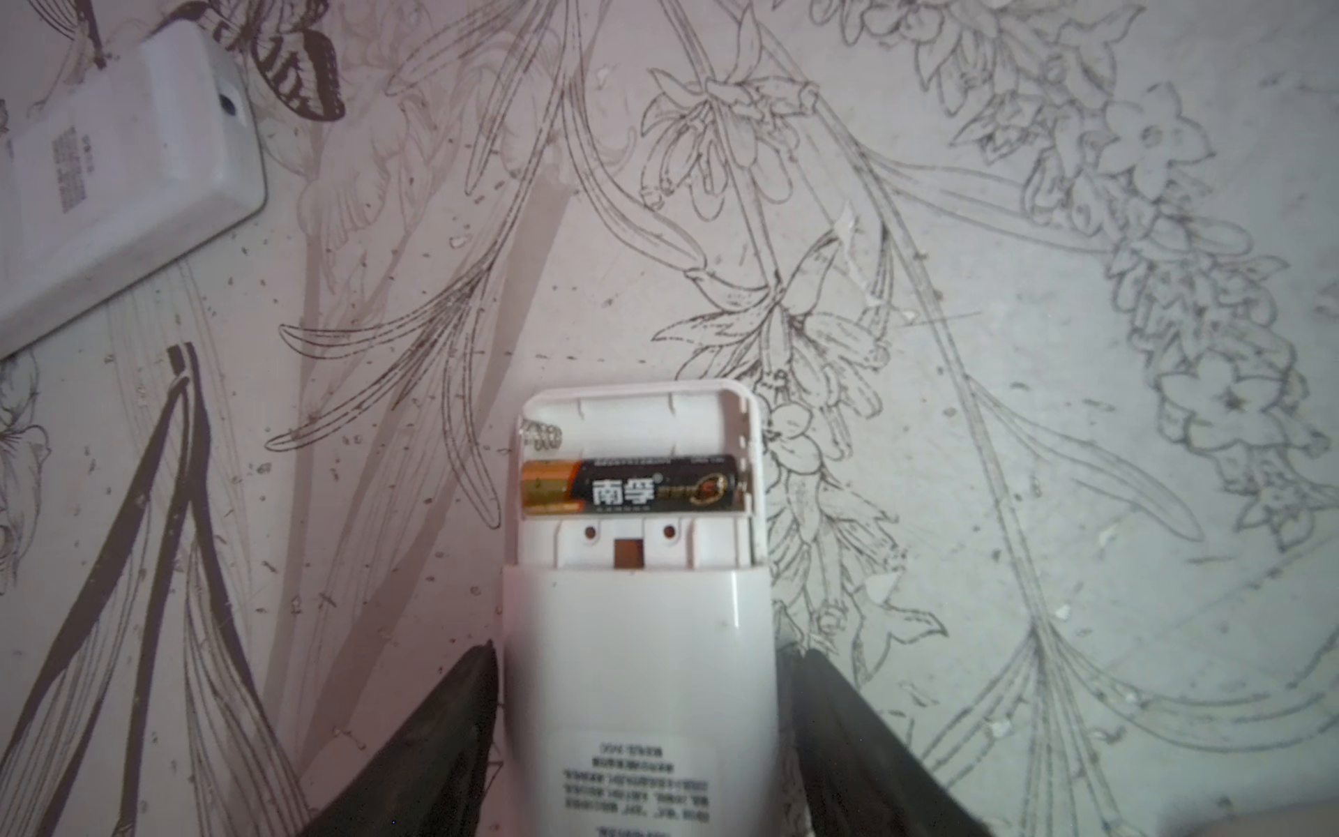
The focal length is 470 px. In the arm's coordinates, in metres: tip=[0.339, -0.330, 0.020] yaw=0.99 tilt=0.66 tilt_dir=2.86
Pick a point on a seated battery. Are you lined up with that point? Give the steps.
Seated battery: at (633, 487)
Spot straight below the gripper: (639, 681)
Error right in the picture ≈ 0.001 m
Error up in the picture ≈ 0.037 m
Picture right, in the arm's axes = (cos(yaw), sin(yaw)) = (cos(0.99), sin(0.99)) = (0.549, 0.836)
Picture up, in the arm's axes = (-sin(yaw), cos(yaw)) = (-0.836, 0.549)
Move = error right * picture right + error up * picture up = 0.001 * (0.549, 0.836) + 0.037 * (-0.836, 0.549) = (-0.030, 0.021) m
Goal = tip + move = (0.339, -0.330) + (-0.030, 0.021) = (0.309, -0.309) m
Length of the move = sqrt((-0.030)^2 + 0.021^2) = 0.037 m
Lined up (within 0.02 m)? 0.037 >= 0.02, so no
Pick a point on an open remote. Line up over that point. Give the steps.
Open remote: at (637, 602)
Spot straight below the gripper: (639, 681)
Error right in the picture ≈ 0.002 m
Error up in the picture ≈ 0.017 m
Picture right, in the arm's axes = (cos(yaw), sin(yaw)) = (cos(0.99), sin(0.99)) = (0.549, 0.836)
Picture up, in the arm's axes = (-sin(yaw), cos(yaw)) = (-0.836, 0.549)
Move = error right * picture right + error up * picture up = 0.002 * (0.549, 0.836) + 0.017 * (-0.836, 0.549) = (-0.013, 0.011) m
Goal = tip + move = (0.339, -0.330) + (-0.013, 0.011) = (0.326, -0.319) m
Length of the move = sqrt((-0.013)^2 + 0.011^2) = 0.017 m
Lined up to begin with (within 0.02 m)? 0.017 < 0.02, so yes
